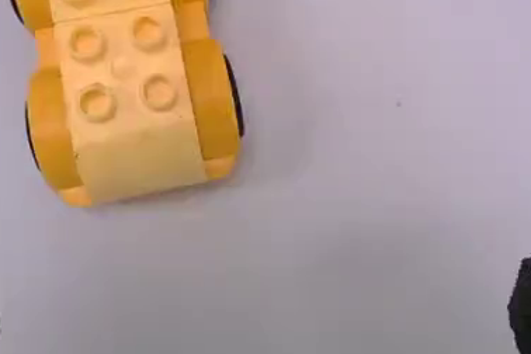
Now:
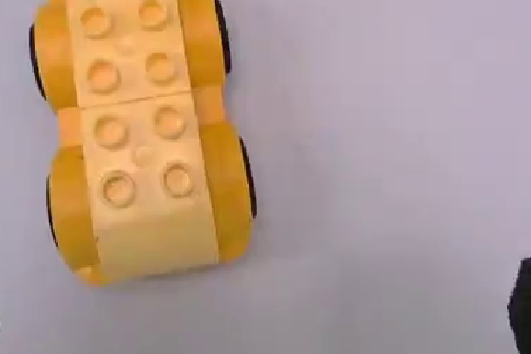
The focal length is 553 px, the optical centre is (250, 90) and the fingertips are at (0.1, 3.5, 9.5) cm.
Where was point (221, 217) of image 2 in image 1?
[205, 132]
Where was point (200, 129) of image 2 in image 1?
[181, 44]
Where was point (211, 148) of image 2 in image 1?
[194, 64]
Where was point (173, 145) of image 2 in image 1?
[153, 57]
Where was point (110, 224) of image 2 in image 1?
[90, 139]
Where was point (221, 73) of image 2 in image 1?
out of view
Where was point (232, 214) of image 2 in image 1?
[217, 131]
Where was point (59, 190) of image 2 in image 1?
[38, 111]
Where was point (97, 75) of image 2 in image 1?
out of view
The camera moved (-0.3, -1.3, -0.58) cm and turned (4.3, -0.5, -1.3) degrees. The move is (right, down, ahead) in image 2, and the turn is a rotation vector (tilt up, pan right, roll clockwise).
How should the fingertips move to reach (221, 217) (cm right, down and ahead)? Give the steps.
In image 1: (205, 132)
Lens distortion: small
With the camera's turn undone = (205, 132) rotated by (-4.3, 0.5, 1.3) degrees = (208, 173)
Shift in y = 173 - 217 = -44 px
Pixels from centre = 173 - 90 = 83 px
Depth = (focal length * move down - pixels from centre * move ahead) / shift = (553 * (-1.3) - 83 * (-0.58)) / (-44) = (-718.9 - (-48.14)) / (-44) = -670.76 / (-44) = 15.2 cm
Right of the camera = (x - centre x) * depth / focal length = (221 - 250) * 15.2 / 553 = -0.8 cm
Down from the camera = (y - centre y) * depth / focal length = (217 - 90) * 15.2 / 553 = 3.5 cm
Offset = (right, down, depth) - fingertips = (-0.8, 3.5, 15.2) - (0.1, 3.5, 9.5) = (-0.9, 0.0, 5.7) cm
Between the fingers? no
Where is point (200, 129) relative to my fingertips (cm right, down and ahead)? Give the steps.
In image 1: (181, 44)
Lens distortion: small
With the camera's turn undone = (181, 44) rotated by (-4.3, 0.5, 1.3) degrees = (187, 84)
Shift in y = 84 - 129 = -45 px
Pixels from centre = 84 - 90 = -6 px
Depth = (focal length * move down - pixels from centre * move ahead) / shift = (553 * (-1.3) - (-6) * (-0.58)) / (-45) = (-718.9 - 3.48) / (-45) = -722.38 / (-45) = 16.1 cm
Right of the camera = (x - centre x) * depth / focal length = (200 - 250) * 16.1 / 553 = -1.5 cm
Down from the camera = (y - centre y) * depth / focal length = (129 - 90) * 16.1 / 553 = 1.1 cm
Offset = (right, down, depth) - fingertips = (-1.5, 1.1, 16.1) - (0.1, 3.5, 9.5) = (-1.6, -2.4, 6.6) cm
Between the fingers? no
